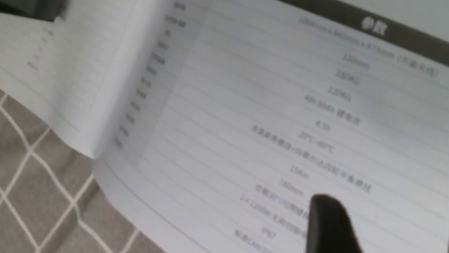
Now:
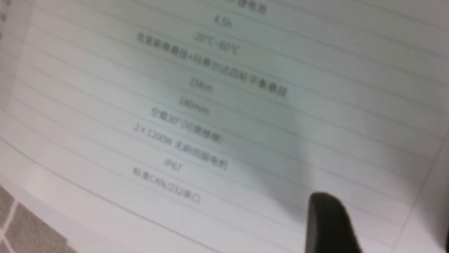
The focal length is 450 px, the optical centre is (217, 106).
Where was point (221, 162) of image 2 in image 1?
hidden
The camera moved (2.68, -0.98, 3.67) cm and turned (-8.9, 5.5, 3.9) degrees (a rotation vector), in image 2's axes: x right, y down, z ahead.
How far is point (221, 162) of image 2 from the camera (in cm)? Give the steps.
In image 1: hidden, so can't triangulate
Depth by eye ≈ 14.8 cm
